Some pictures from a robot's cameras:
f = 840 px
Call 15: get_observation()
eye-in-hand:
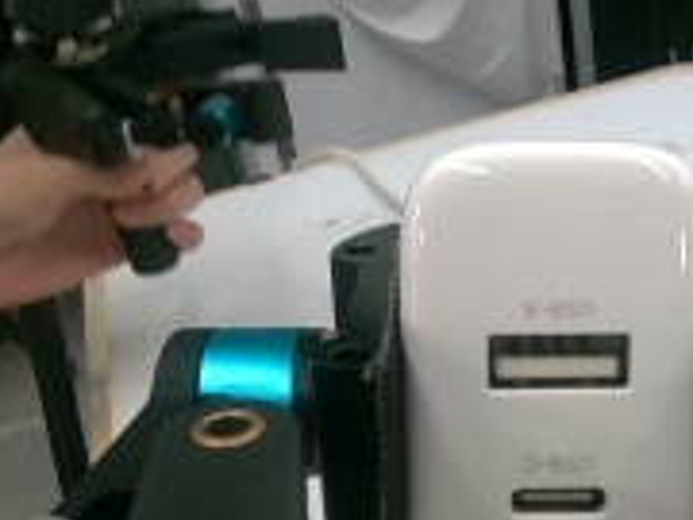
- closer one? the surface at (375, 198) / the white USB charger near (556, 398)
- the white USB charger near (556, 398)
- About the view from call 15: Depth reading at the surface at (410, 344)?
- 3.7 inches
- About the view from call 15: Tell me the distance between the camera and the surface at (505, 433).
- 3.6 inches
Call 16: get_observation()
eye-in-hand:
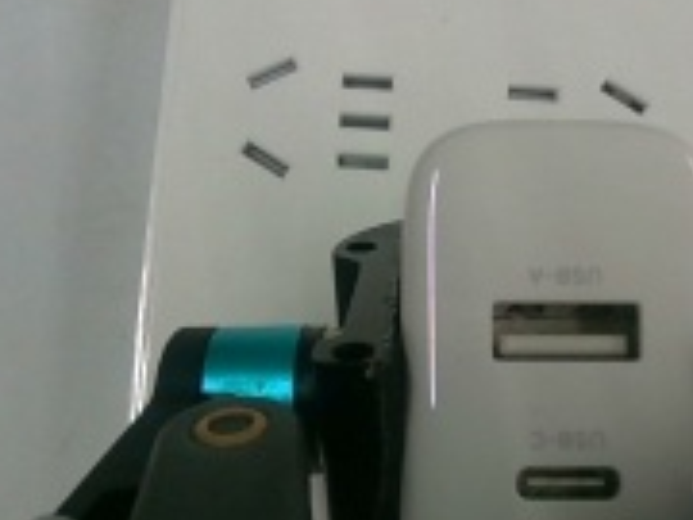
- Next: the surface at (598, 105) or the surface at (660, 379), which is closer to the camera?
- the surface at (660, 379)
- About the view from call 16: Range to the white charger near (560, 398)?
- 3.4 inches
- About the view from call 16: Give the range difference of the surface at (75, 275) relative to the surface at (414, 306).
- 2.5 inches
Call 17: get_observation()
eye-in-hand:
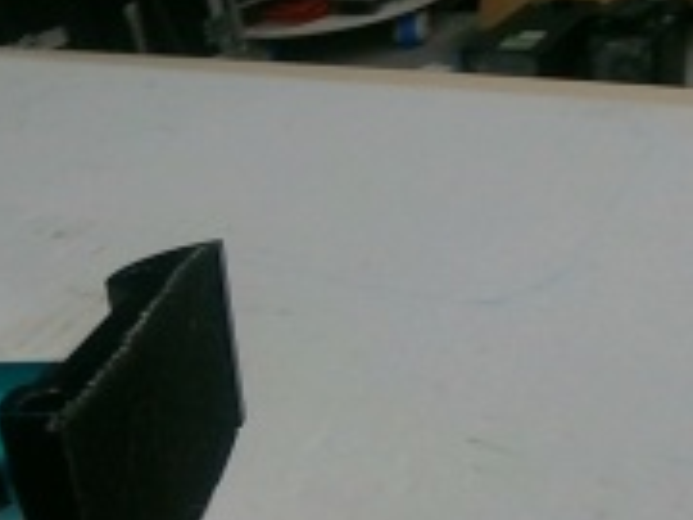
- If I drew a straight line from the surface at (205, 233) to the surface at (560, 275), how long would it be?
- 6.3 inches
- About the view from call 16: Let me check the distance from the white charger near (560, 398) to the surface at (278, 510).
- 1.4 inches
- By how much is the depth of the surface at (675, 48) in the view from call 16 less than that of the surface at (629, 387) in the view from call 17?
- 4.4 inches
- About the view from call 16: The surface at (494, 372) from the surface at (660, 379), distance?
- 0.7 inches
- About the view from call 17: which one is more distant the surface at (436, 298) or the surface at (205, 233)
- the surface at (205, 233)
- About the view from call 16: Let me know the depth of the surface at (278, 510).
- 2.5 inches
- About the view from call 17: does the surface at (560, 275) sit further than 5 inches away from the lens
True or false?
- true
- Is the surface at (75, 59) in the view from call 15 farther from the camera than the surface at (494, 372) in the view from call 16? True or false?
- true
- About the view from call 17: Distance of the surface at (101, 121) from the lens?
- 21.3 inches
